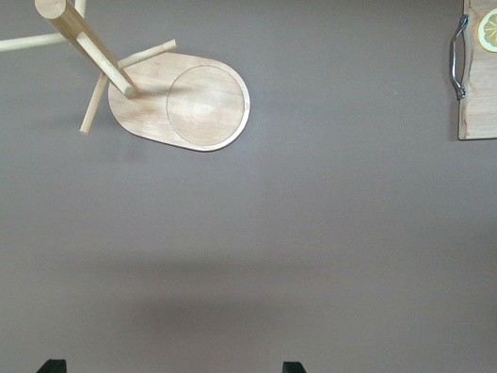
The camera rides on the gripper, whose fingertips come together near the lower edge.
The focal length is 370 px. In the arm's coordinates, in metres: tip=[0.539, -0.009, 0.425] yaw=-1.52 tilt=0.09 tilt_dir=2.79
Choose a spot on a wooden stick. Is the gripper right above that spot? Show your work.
Wooden stick: pixel (43, 40)
Spot straight below the gripper: (201, 222)
Offset right in the picture ≈ -0.135 m
Offset up in the picture ≈ 0.208 m
Picture right, in the arm's axes = (cos(yaw), sin(yaw)) = (cos(-1.52), sin(-1.52)) = (0.051, -0.999)
Picture up, in the arm's axes = (-sin(yaw), cos(yaw)) = (0.999, 0.051)
Move = offset right × picture right + offset up × picture up = -0.135 × (0.051, -0.999) + 0.208 × (0.999, 0.051) = (0.201, 0.145) m
Target = tip + move = (0.539, -0.009) + (0.201, 0.145) = (0.740, 0.136) m
Distance to move = √(0.201² + 0.145²) = 0.248 m
Lined up (within 0.02 m)? 0.248 ≥ 0.02, so no
